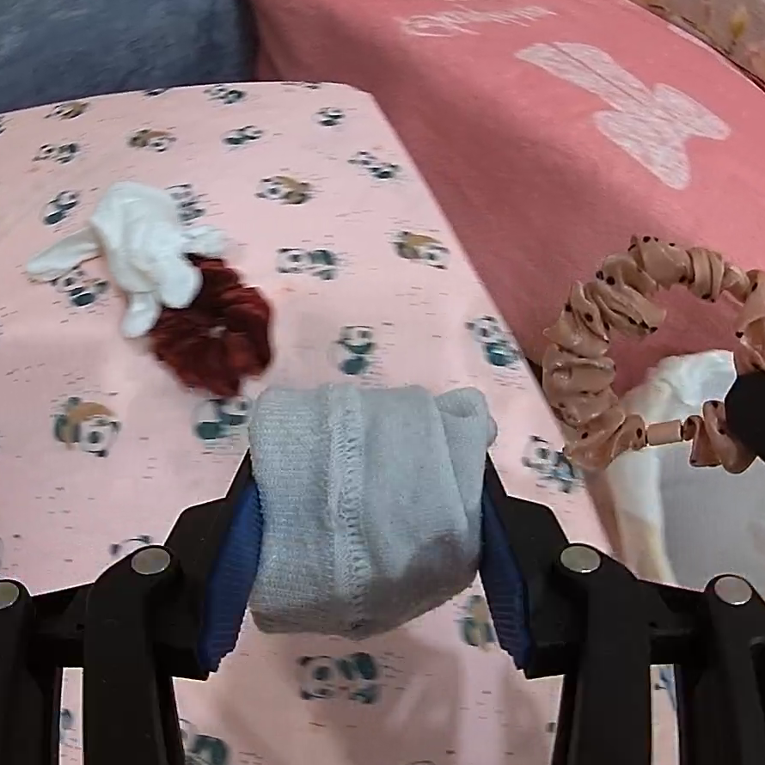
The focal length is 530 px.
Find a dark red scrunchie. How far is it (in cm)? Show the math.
Location: (216, 341)
Edges: (178, 309), (271, 358)
Size in pixels = sqrt((271 - 178)**2 + (358 - 309)**2) = 105 px
True size ~ 5.3 cm
Depth = focal length * true size / size in pixels = 530 * 5.3 / 105 = 26.8 cm
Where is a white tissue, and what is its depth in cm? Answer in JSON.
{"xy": [143, 241], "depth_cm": 24.7}
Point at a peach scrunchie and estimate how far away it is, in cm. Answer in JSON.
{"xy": [616, 302], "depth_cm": 12.1}
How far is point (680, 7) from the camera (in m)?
0.734
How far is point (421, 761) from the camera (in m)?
0.167
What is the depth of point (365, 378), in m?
0.274
